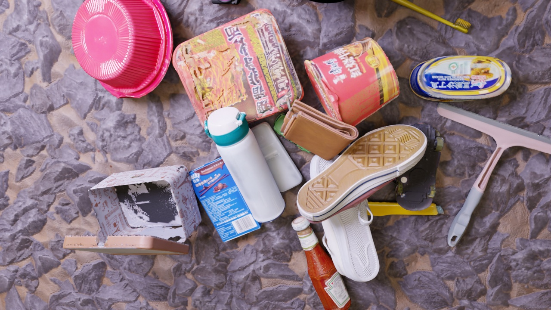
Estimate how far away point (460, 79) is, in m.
0.625
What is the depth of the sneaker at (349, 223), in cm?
73.5
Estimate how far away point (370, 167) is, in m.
0.619
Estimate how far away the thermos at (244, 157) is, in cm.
68.0
